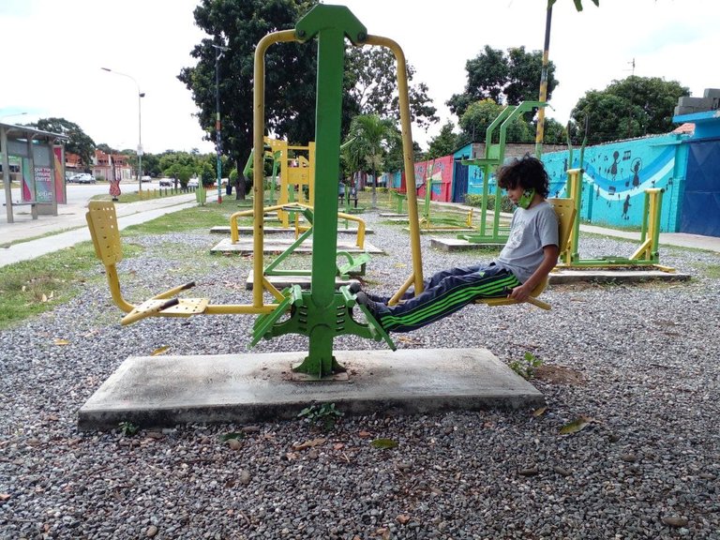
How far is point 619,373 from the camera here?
11.6 ft

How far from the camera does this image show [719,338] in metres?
4.36

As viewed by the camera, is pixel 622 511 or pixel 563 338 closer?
pixel 622 511

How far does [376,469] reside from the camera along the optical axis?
7.60 feet

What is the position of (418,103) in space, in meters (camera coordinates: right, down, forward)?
(4.25, -12.08, 40.50)

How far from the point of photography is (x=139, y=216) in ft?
54.9

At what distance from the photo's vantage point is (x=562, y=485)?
2211 millimetres

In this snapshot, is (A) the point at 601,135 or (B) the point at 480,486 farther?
(A) the point at 601,135

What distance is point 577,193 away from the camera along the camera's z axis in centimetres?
655

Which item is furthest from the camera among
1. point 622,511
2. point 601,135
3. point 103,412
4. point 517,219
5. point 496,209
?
point 601,135

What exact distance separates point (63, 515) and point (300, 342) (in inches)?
85.1

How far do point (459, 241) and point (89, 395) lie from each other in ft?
25.9

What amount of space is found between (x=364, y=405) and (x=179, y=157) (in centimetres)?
4849

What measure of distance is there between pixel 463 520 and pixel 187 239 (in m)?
9.33

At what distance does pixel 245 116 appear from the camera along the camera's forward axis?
24125mm

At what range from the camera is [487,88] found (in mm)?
39531

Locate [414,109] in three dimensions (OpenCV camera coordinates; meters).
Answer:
(3.97, -11.65, 40.41)

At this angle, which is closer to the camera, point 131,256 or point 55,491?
point 55,491

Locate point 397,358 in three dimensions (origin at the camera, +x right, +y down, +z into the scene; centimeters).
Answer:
(23, 54, 338)

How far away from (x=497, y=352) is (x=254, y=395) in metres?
1.88

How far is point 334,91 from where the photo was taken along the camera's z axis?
272cm

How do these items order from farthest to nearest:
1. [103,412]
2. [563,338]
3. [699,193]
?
[699,193] → [563,338] → [103,412]

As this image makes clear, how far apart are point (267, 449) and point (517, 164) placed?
6.50 ft
